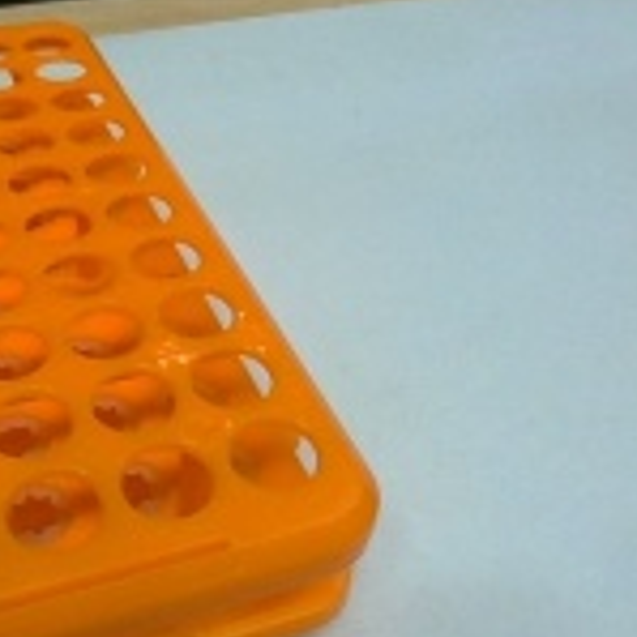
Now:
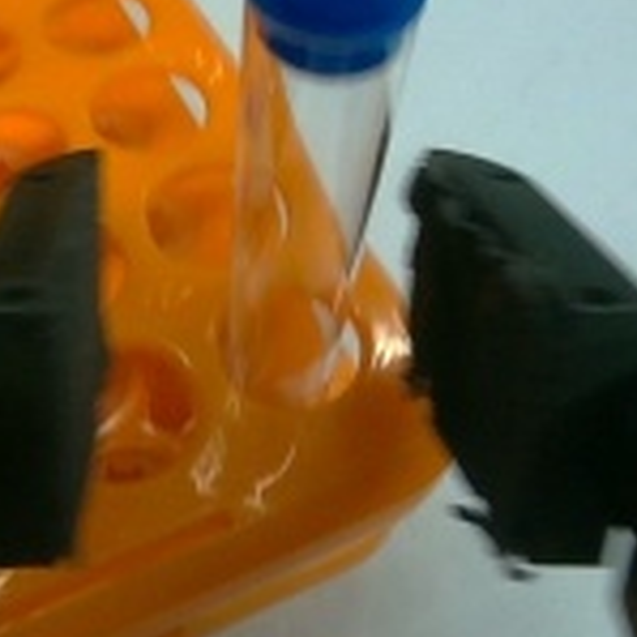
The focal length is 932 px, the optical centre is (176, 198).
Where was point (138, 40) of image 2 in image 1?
[191, 274]
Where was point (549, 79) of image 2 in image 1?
[489, 329]
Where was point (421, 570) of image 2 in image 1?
out of view
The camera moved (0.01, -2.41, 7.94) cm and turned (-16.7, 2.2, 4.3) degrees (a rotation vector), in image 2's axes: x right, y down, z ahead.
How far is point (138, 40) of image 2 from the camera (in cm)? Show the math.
Match in image 1: (191, 274)
Lens distortion: small
Corrected for the turn = (191, 274) rotated by (16.7, -2.2, -4.3) degrees = (150, -1)
Disparity in y = -1 - 40 = -41 px
Pixels from centre = -1 - 198 = -199 px
Depth = (focal length * move down - pixels from centre * move ahead) / disparity = (932 * (-2.41) - (-199) * 7.94) / (-41) = (-2246.12 - (-1580.06)) / (-41) = -666.06 / (-41) = 16.2 cm
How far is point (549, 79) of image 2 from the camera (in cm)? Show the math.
Match in image 1: (489, 329)
Lens distortion: small
Corrected for the turn = (489, 329) rotated by (16.7, -2.2, -4.3) degrees = (450, 33)
Disparity in x = 450 - 549 = -99 px
Pixels from centre = 450 - 176 = 274 px
Depth = (focal length * move right - pixels from centre * move ahead) / disparity = (932 * 0.01 - 274 * 7.94) / (-99) = (9.32 - 2175.56) / (-99) = -2166.24 / (-99) = 21.9 cm
